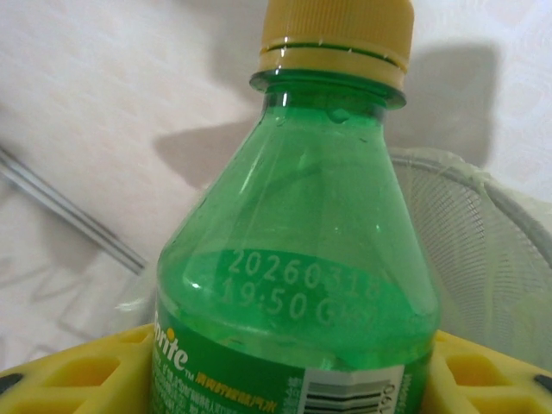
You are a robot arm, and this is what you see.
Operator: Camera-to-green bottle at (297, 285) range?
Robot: 2 in or so.
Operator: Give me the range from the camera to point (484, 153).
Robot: 11 in or so.
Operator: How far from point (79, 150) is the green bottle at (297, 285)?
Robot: Roughly 21 in.
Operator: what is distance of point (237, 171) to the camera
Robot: It's 3 in away.
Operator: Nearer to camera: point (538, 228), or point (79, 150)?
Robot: I'd say point (538, 228).
